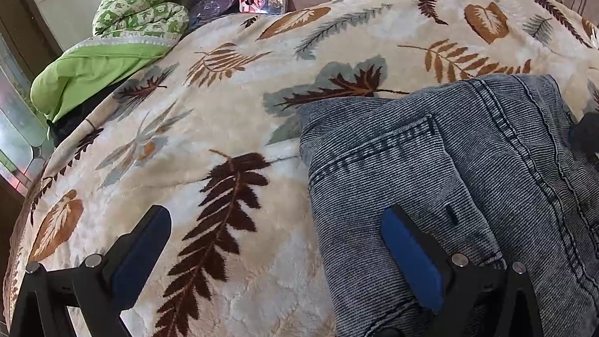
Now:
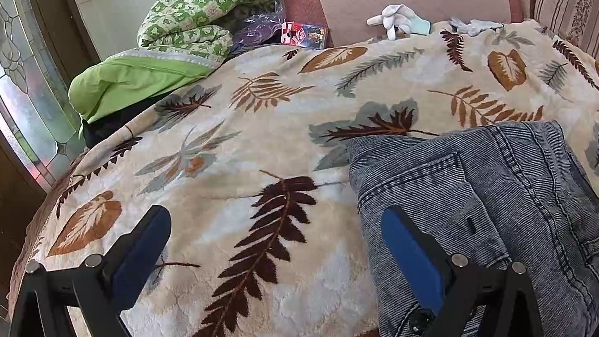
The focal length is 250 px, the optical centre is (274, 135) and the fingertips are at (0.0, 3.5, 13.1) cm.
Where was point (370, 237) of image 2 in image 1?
[321, 230]
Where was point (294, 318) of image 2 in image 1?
[246, 321]
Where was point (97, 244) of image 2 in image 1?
[64, 247]
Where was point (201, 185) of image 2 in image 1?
[148, 173]
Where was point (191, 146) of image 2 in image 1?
[145, 131]
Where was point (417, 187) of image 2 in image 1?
[380, 164]
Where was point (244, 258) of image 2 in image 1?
[192, 253]
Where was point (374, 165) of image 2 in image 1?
[326, 136]
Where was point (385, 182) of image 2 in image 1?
[340, 158]
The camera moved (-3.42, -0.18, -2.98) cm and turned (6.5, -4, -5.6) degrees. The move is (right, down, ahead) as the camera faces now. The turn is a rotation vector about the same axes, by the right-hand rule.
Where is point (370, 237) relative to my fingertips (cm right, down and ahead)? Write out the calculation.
Same point in image 1: (321, 230)
Lens distortion: too large to triangulate
Depth ≈ 14.3 cm
Right of the camera ≈ 6.2 cm
Down from the camera ≈ 6.5 cm
Offset = (right, down, depth) - fingertips = (6.2, 6.5, 14.3) - (0.0, 3.5, 13.1) = (6.2, 3.0, 1.2) cm
Between the fingers? no
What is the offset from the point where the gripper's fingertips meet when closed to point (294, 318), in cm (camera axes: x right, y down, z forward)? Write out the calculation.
Same point in image 1: (246, 321)
Lens distortion: too large to triangulate
Depth ≈ 13.8 cm
Right of the camera ≈ 1.4 cm
Down from the camera ≈ 12.6 cm
Offset = (right, down, depth) - fingertips = (1.4, 12.6, 13.8) - (0.0, 3.5, 13.1) = (1.4, 9.1, 0.7) cm
Between the fingers? no
